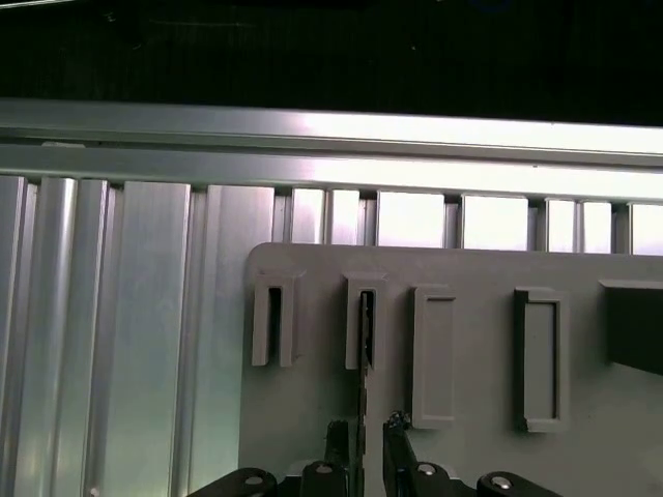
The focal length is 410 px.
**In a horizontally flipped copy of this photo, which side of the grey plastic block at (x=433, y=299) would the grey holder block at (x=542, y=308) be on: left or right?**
Left.

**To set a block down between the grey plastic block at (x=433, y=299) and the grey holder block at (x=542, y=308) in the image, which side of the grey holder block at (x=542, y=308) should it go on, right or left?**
Left.

